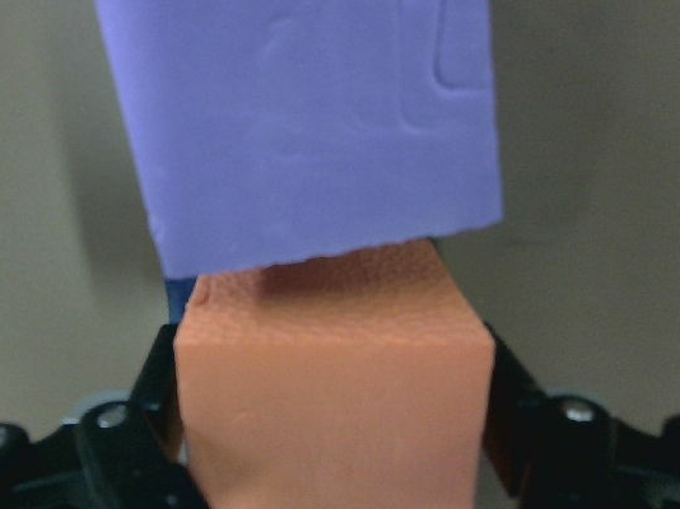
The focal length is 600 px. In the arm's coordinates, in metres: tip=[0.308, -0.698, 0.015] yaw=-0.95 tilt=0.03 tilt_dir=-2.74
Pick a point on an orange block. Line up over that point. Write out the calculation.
Orange block: pixel (330, 409)
Spot straight below the gripper: (325, 346)
Error right in the picture: about -0.001 m
Error up in the picture: about 0.012 m, after correcting for the viewing angle (in raw pixels, the point is below the landing spot)
Picture right, in the arm's axes = (cos(yaw), sin(yaw)) = (cos(-0.95), sin(-0.95)) = (0.582, -0.813)
Picture up, in the arm's axes = (-sin(yaw), cos(yaw)) = (0.813, 0.582)
Move = error right * picture right + error up * picture up = -0.001 * (0.582, -0.813) + 0.012 * (0.813, 0.582) = (0.009, 0.008) m
Goal = tip + move = (0.308, -0.698) + (0.009, 0.008) = (0.317, -0.690) m
Distance to move = sqrt(0.009^2 + 0.008^2) = 0.012 m
Lined up already (within 0.02 m)? 0.012 < 0.02, so yes
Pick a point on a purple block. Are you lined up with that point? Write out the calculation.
Purple block: pixel (292, 89)
Spot straight below the gripper: (325, 346)
Error right in the picture: about -0.007 m
Error up in the picture: about 0.070 m
Picture right, in the arm's axes = (cos(yaw), sin(yaw)) = (cos(-0.95), sin(-0.95)) = (0.582, -0.813)
Picture up, in the arm's axes = (-sin(yaw), cos(yaw)) = (0.813, 0.582)
Move = error right * picture right + error up * picture up = -0.007 * (0.582, -0.813) + 0.070 * (0.813, 0.582) = (0.053, 0.046) m
Goal = tip + move = (0.308, -0.698) + (0.053, 0.046) = (0.361, -0.652) m
Distance to move = sqrt(0.053^2 + 0.046^2) = 0.070 m
Lined up (within 0.02 m)? 0.070 >= 0.02, so no
